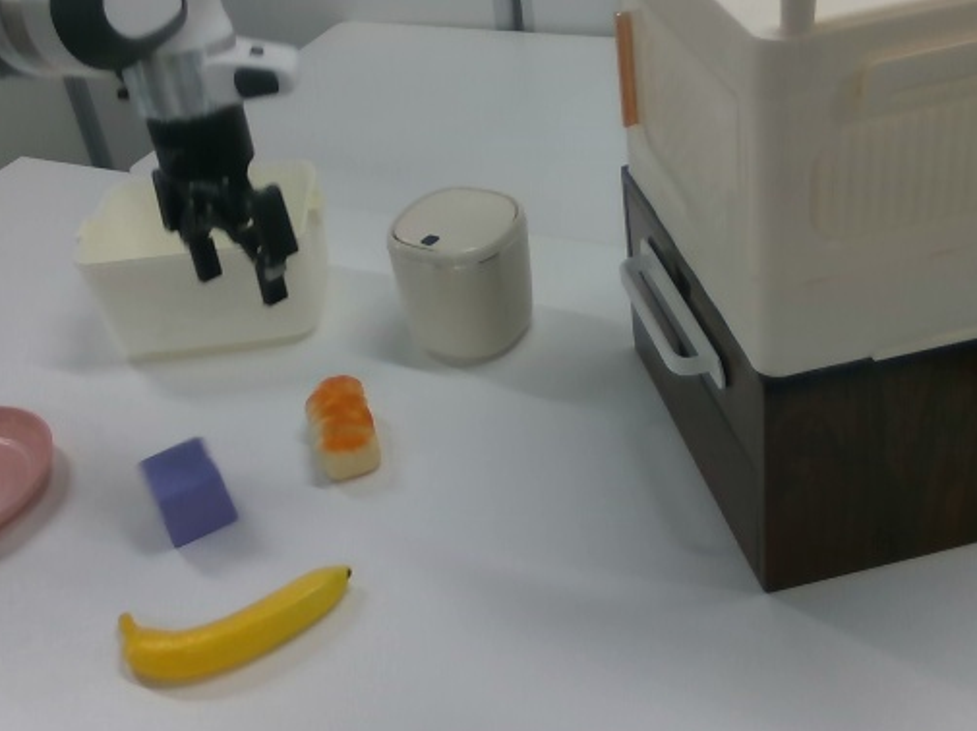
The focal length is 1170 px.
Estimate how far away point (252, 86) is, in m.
0.882
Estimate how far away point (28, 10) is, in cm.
76.0
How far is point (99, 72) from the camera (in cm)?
79.3
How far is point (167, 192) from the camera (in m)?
0.983
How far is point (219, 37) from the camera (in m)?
0.881
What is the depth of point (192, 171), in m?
0.904
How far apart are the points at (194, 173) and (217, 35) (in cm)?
10.7
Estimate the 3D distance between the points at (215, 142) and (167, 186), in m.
0.107
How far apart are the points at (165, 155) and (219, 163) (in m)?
0.042
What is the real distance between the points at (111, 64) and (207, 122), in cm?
11.5
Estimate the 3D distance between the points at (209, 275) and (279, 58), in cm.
22.5
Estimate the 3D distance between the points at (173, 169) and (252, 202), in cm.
7.0
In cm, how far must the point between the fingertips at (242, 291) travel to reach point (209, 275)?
4.4
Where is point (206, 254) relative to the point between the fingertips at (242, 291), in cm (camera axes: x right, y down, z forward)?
-3.5, -3.2, 1.7
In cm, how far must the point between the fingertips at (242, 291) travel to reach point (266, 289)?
5.3
